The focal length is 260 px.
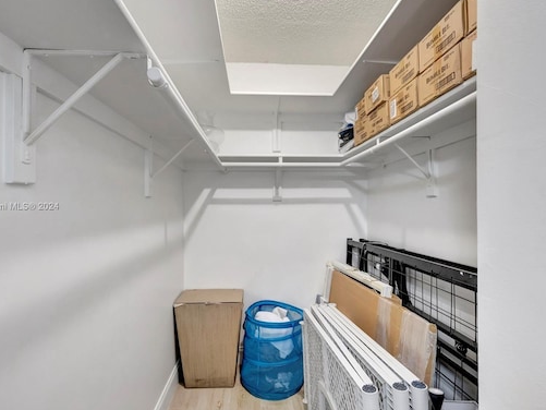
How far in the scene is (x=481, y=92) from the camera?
62cm

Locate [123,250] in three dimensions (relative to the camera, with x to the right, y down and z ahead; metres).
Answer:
(-0.70, 0.21, 1.19)

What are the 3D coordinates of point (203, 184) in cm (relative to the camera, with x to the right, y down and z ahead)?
(-59, -17, 216)

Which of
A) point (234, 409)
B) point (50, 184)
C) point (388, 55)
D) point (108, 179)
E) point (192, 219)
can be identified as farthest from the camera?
point (192, 219)

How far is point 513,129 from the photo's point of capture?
529 mm

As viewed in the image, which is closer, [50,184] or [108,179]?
[50,184]

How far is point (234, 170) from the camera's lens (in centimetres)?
214

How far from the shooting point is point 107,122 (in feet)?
3.44

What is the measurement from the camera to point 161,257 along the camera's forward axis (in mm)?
1653

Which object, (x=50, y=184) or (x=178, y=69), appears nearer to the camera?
(x=50, y=184)

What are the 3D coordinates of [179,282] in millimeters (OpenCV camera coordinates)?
(-753, 624, 2033)

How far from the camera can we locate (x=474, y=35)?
780mm

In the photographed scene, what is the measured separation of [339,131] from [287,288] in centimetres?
136

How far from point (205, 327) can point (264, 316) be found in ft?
1.42

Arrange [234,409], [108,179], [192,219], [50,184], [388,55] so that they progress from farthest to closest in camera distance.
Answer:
[192,219], [234,409], [388,55], [108,179], [50,184]

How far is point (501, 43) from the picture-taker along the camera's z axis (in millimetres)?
558

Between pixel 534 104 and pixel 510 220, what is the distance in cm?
22

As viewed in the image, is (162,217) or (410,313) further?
(162,217)

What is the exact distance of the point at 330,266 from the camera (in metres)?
1.99

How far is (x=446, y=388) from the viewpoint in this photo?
1.17m

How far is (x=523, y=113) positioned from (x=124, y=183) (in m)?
1.40

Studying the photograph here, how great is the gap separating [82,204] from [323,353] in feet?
4.13

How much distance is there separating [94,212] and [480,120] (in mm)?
1262
